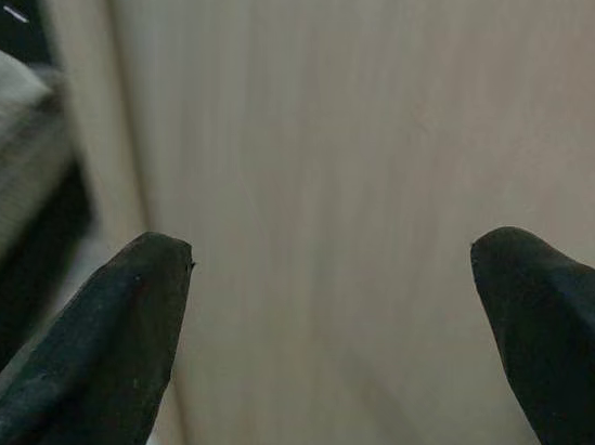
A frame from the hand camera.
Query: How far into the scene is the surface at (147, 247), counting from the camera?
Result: 8.5 cm
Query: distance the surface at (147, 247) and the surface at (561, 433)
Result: 7.9 cm
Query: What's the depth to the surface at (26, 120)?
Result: 91.2 cm
